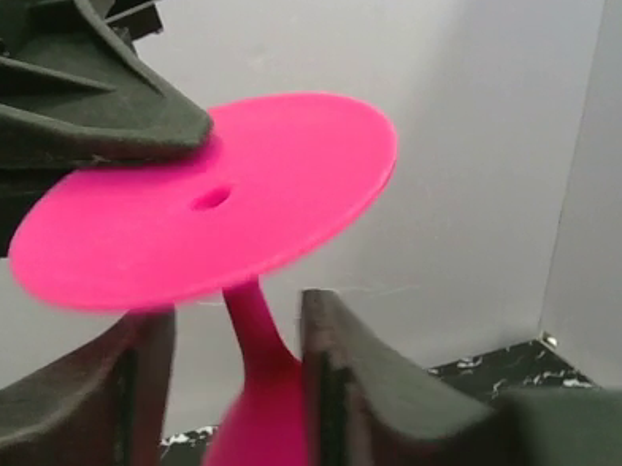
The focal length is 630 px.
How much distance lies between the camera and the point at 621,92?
743 millimetres

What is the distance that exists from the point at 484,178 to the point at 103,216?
0.711m

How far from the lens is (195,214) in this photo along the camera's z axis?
0.110 meters

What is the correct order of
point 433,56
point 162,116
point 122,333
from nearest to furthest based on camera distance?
point 122,333, point 162,116, point 433,56

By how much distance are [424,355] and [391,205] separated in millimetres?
238

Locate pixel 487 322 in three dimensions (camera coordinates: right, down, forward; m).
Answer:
(0.247, 0.126, 0.892)

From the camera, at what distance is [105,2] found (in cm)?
20.1

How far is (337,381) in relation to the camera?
9.9cm

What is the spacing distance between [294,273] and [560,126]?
14.97 inches

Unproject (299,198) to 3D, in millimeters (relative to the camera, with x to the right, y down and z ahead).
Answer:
(-2, -6, 103)

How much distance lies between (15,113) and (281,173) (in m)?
0.070

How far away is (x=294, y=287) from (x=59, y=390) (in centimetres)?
66.0

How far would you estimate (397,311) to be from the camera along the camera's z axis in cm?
81.7

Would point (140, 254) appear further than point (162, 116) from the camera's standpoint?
No

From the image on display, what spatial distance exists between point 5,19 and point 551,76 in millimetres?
702

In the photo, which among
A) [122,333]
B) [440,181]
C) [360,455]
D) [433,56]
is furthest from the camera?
[440,181]

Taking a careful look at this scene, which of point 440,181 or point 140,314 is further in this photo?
point 440,181

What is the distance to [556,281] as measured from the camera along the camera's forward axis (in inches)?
35.02

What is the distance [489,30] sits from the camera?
0.694 m

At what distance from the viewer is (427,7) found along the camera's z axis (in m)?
0.654

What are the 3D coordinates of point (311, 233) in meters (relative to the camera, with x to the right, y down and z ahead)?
(0.000, 0.000, 0.093)

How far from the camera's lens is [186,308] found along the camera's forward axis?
2.279 feet
